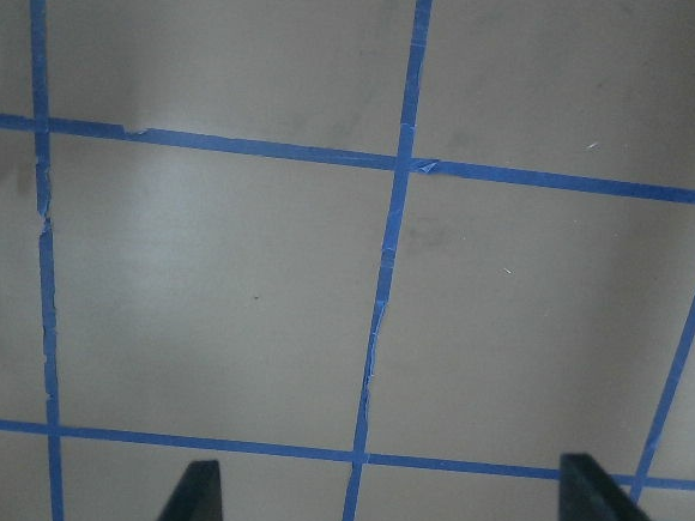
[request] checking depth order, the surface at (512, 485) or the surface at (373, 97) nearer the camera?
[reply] surface at (373, 97)
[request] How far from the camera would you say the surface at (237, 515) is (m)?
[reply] 0.461
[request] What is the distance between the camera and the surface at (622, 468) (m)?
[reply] 0.455
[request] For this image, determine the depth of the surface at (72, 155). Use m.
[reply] 0.374
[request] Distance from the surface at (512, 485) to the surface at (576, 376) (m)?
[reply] 0.109
